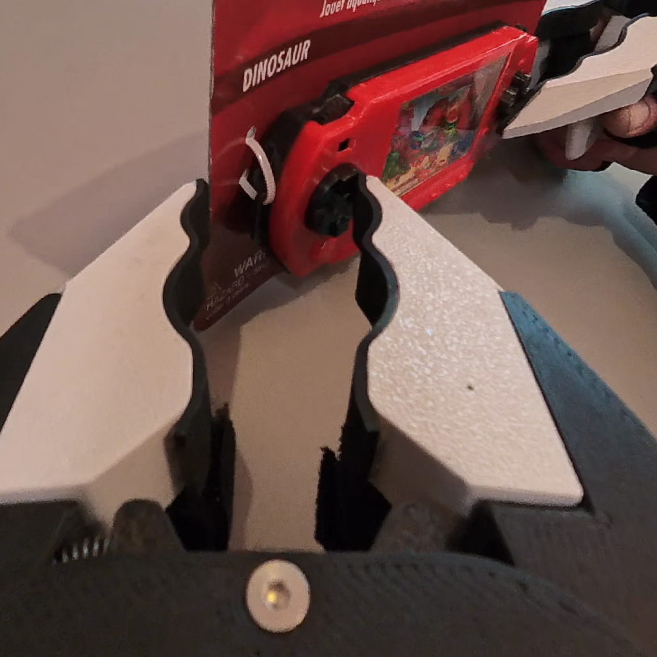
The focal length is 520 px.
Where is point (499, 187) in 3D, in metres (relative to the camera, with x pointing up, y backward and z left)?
(0.087, -0.306, -0.099)

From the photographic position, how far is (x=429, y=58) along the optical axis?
154mm

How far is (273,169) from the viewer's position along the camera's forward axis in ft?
0.44

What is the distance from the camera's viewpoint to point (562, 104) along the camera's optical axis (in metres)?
0.21

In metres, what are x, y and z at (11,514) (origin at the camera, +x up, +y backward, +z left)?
(-0.020, -0.062, 0.037)

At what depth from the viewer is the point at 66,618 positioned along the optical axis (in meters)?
0.05

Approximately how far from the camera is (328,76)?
0.14 m

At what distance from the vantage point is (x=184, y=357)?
8.0 centimetres

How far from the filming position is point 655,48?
0.720 feet

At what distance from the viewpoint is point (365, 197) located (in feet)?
0.39

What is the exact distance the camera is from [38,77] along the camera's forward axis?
0.17m
